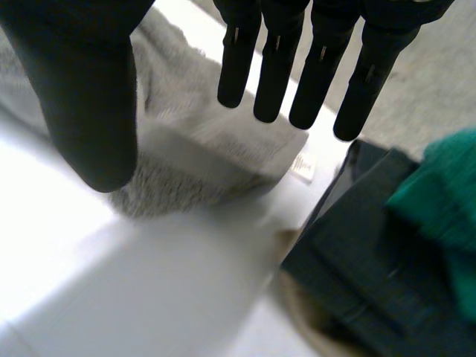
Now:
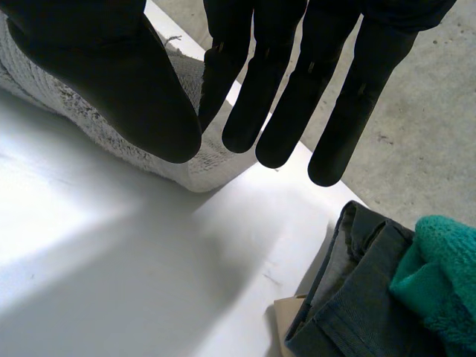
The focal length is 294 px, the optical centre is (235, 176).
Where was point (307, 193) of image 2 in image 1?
[313, 138]
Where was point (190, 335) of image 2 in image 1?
[184, 266]
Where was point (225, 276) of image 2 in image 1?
[221, 213]
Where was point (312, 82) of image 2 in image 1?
moved
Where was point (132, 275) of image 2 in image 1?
[122, 214]
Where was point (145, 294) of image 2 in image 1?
[136, 231]
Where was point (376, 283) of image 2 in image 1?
[371, 201]
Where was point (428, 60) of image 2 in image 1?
out of view
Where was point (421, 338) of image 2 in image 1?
[417, 247]
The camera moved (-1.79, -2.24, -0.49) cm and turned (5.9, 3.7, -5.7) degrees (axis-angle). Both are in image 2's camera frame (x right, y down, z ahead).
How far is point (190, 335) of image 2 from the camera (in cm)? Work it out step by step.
Match in image 1: (184, 266)
Lens distortion: small
Corrected for the turn = (184, 266) rotated by (-5.9, -3.7, 5.7) degrees = (151, 295)
Parallax in y = 295 - 335 = -40 px
Pixels from centre = 295 - 176 = 119 px
Depth = (focal length · move down - pixels from centre · move ahead) / parallax = (294 · (-2.24) - 119 · (-0.49)) / (-40) = (-658.56 - (-58.31)) / (-40) = -600.25 / (-40) = 15.0 cm
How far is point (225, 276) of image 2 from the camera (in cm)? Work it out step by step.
Match in image 1: (221, 213)
Lens distortion: small
Corrected for the turn = (221, 213) rotated by (-5.9, -3.7, 5.7) degrees = (196, 242)
Parallax in y = 242 - 276 = -34 px
Pixels from centre = 242 - 176 = 66 px
Depth = (focal length · move down - pixels from centre · move ahead) / parallax = (294 · (-2.24) - 66 · (-0.49)) / (-34) = (-658.56 - (-32.34)) / (-34) = -626.22 / (-34) = 18.4 cm
